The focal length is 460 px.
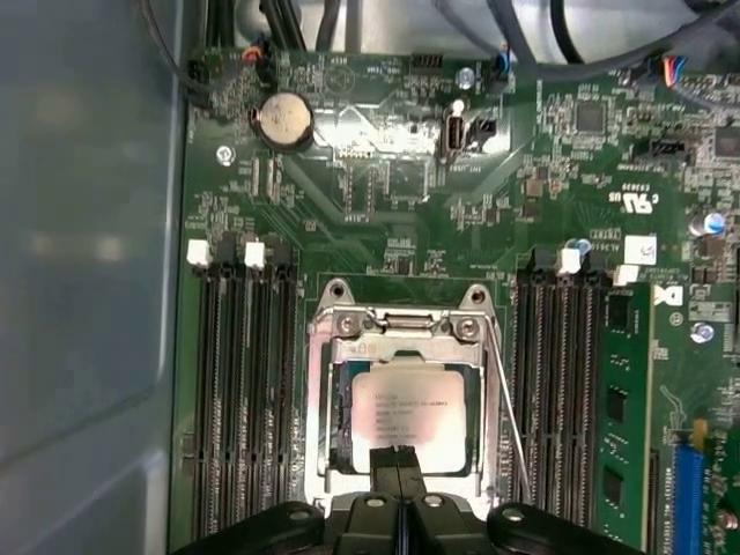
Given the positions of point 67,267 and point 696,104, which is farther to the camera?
point 696,104

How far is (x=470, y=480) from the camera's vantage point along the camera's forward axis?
0.17 m

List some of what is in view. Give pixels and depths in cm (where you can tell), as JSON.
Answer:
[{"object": "cpu", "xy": [411, 421], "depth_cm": 17.3}, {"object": "thin wire lever", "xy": [512, 426]}, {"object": "motherboard", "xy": [382, 197], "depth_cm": 18.3}]

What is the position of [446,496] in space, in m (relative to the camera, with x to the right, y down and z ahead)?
(0.020, 0.053, 0.113)

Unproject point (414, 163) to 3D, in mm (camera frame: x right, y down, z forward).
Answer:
(19, -47, 183)

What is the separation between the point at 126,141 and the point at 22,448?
9.2 cm

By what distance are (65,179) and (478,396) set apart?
6.00 inches

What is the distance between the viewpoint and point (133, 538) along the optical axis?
0.534 ft

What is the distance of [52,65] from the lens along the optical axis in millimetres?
109

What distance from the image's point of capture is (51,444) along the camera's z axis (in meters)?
0.11

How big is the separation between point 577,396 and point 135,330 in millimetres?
165

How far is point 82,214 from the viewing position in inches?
4.83

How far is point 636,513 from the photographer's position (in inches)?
6.05

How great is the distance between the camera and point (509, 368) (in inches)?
7.12

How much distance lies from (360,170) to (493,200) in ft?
0.18

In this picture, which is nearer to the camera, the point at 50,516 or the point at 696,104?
the point at 50,516

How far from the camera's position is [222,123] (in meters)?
0.18
